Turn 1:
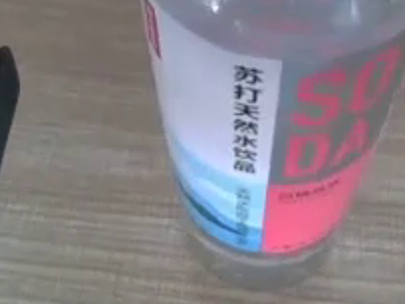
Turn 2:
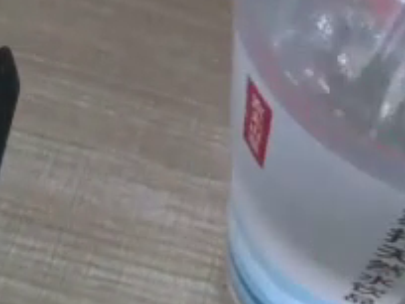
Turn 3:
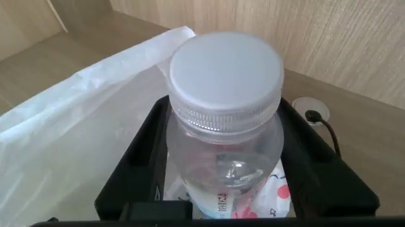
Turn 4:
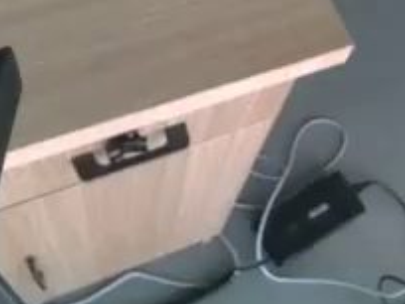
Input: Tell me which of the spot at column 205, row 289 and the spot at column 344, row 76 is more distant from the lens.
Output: the spot at column 344, row 76
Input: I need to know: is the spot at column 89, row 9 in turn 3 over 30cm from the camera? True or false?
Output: true
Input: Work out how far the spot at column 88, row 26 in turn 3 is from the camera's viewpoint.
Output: about 51.9cm
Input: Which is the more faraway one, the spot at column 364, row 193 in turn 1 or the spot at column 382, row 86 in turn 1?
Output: the spot at column 364, row 193 in turn 1
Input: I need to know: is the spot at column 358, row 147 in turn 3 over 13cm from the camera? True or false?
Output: true
